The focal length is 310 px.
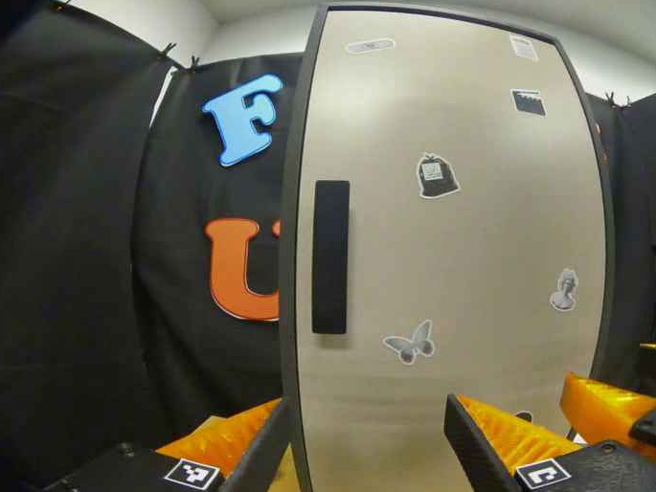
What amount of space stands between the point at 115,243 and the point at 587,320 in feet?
3.383

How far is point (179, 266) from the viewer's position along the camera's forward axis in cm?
79.3

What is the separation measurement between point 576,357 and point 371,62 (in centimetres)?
47.4

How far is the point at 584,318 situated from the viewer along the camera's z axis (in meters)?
0.251

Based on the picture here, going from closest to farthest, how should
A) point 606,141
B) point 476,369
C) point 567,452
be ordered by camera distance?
point 567,452 → point 476,369 → point 606,141

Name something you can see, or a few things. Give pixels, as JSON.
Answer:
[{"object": "white wall", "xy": [149, 11]}]

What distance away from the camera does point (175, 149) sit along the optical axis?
0.854 metres

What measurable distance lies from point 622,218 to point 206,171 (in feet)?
4.135

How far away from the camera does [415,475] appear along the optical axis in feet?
0.859

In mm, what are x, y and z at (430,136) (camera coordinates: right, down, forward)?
(103, -133, 291)

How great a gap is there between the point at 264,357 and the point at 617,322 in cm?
100.7

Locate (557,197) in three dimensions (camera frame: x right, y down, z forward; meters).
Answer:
(0.252, -0.068, 0.269)

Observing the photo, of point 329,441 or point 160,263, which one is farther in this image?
point 160,263

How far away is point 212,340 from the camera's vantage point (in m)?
0.757

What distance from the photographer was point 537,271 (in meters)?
0.265

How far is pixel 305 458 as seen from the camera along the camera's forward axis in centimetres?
27.9

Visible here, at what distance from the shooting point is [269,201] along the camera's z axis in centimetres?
81.4

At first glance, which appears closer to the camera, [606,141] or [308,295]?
[308,295]
